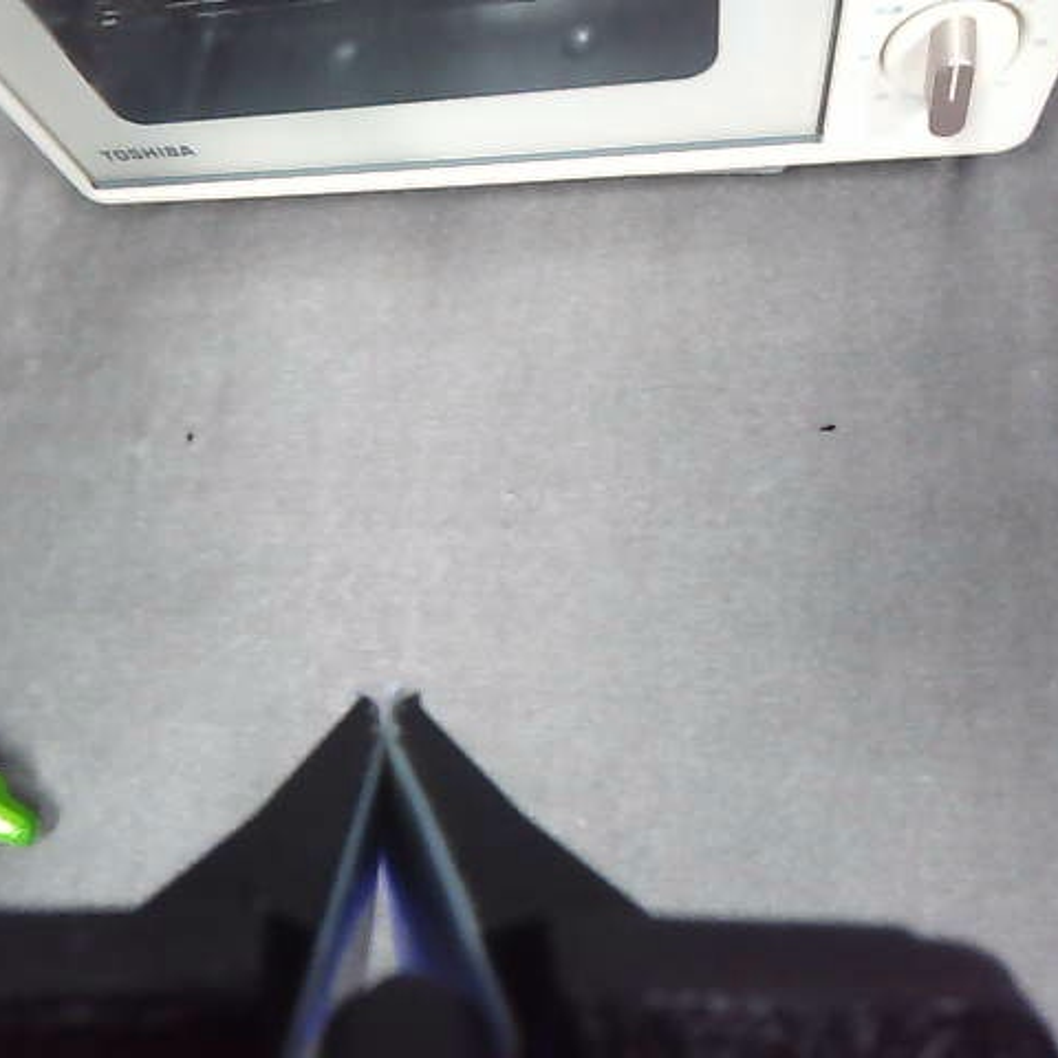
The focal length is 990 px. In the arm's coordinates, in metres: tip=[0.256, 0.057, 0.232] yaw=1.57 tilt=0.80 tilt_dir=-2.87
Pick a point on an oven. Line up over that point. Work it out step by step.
Oven: pixel (444, 91)
Spot straight below the gripper: (558, 849)
Error right in the picture: about -0.019 m
Error up in the picture: about 0.251 m
Picture right, in the arm's axes = (cos(yaw), sin(yaw)) = (cos(1.57), sin(1.57)) = (0.001, 1.000)
Picture up, in the arm's axes = (-sin(yaw), cos(yaw)) = (-1.000, 0.001)
Move = error right * picture right + error up * picture up = -0.019 * (0.001, 1.000) + 0.251 * (-1.000, 0.001) = (-0.251, -0.019) m
New position = tip + move = (0.256, 0.057) + (-0.251, -0.019) = (0.005, 0.038) m
Length of the move = sqrt((-0.251)^2 + (-0.019)^2) = 0.252 m
Lined up to begin with (within 0.02 m)? 0.252 >= 0.02, so no
